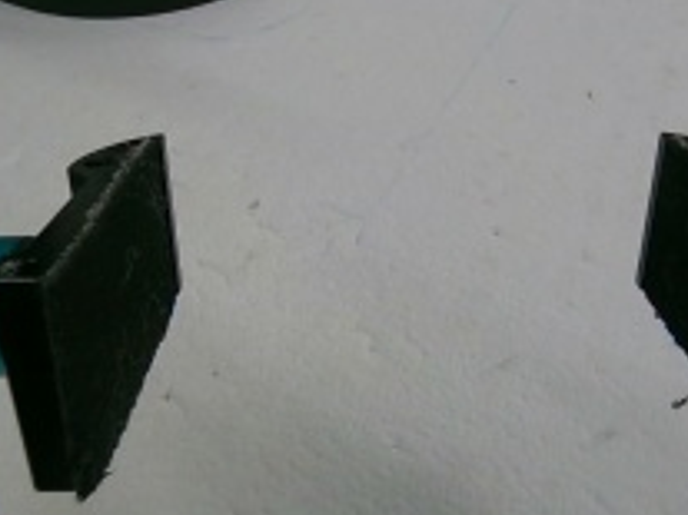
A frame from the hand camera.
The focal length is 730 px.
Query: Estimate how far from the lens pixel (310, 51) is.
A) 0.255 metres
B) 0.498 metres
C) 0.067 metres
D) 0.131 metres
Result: A)
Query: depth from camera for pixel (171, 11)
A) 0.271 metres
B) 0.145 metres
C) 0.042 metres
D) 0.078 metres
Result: A)
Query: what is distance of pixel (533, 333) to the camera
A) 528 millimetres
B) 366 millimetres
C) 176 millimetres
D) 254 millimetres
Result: C)
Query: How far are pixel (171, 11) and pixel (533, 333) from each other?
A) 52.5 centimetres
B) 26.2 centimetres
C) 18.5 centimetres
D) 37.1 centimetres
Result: C)
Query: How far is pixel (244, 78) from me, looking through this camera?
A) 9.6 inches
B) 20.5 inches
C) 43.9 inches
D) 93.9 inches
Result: A)
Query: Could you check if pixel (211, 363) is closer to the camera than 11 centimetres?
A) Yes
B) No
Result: B)
